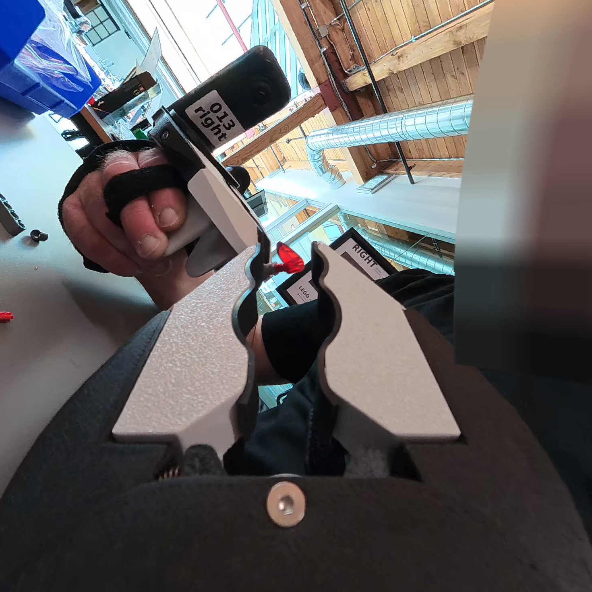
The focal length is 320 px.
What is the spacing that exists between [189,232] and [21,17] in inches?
11.35

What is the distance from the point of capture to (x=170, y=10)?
4.704m

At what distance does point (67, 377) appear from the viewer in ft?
0.562

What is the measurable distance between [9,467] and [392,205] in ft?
13.000

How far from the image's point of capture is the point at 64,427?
0.211 feet

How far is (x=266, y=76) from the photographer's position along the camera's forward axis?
0.226 m

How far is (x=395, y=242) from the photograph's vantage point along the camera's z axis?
453.1cm

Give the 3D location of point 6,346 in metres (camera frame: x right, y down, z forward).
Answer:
(-0.133, 0.022, 0.148)

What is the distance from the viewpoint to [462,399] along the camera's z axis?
71mm

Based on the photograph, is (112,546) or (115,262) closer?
(112,546)

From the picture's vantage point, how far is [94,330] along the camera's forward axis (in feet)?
0.734

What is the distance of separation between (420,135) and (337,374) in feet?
9.751

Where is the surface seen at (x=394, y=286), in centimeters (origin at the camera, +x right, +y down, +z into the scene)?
(12.8, -1.4, 42.2)

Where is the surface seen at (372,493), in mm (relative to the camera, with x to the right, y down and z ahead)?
(12, 30, 52)

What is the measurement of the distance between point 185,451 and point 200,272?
159mm

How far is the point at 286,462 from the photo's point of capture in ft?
0.800

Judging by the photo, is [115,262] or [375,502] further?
[115,262]

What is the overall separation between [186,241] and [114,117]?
1.863 meters

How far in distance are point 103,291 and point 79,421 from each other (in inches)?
9.56

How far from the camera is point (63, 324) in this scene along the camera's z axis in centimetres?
19.6
